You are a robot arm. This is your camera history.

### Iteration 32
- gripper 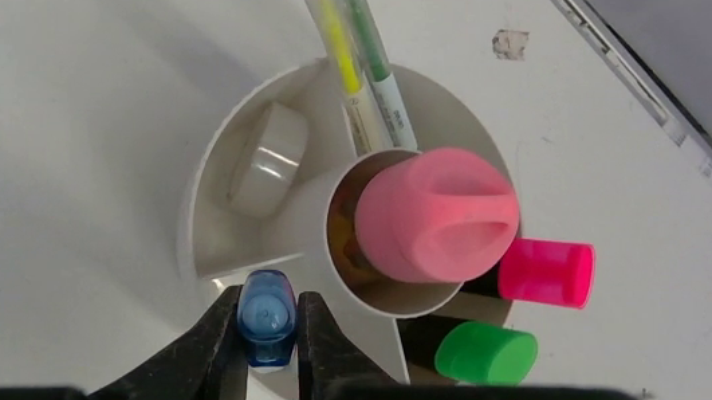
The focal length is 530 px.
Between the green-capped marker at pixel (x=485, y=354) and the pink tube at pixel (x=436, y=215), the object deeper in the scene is the green-capped marker.

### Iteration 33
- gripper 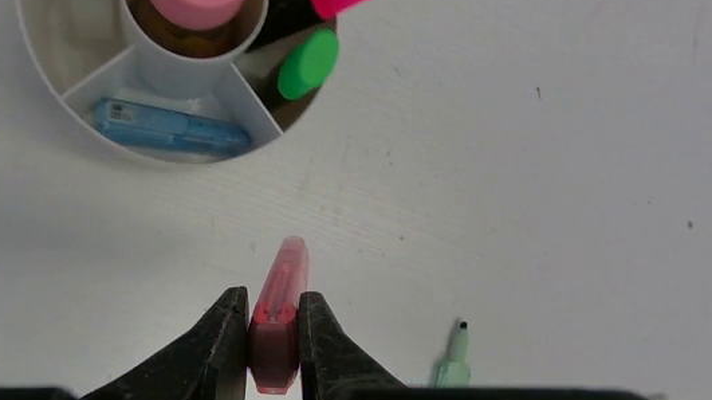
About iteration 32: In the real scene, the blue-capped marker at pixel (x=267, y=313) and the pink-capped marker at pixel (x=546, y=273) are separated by 135 millimetres, point to point.
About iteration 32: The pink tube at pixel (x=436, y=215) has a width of 51 millimetres.
